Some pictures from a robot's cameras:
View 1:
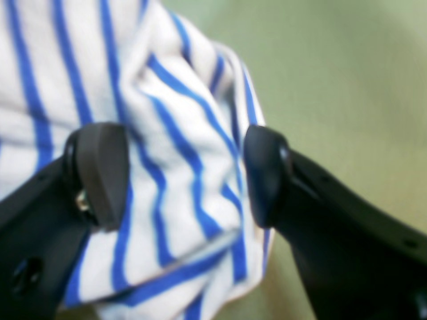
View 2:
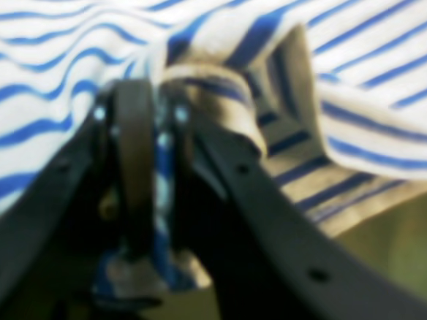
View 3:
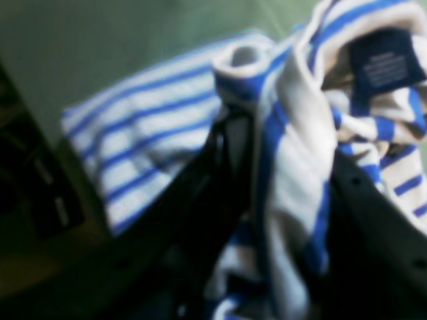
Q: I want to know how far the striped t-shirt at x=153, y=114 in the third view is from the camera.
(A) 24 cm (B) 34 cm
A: A
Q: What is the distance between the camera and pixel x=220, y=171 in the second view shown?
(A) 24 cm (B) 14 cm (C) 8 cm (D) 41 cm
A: C
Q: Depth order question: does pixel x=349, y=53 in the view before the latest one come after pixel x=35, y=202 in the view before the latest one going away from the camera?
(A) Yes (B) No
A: A
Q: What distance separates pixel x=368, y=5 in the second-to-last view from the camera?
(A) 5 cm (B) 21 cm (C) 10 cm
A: B
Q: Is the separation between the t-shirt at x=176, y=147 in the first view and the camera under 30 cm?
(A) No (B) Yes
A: B
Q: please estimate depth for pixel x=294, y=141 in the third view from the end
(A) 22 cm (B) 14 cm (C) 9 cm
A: B
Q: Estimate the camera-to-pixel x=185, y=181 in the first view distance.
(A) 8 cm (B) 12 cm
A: B
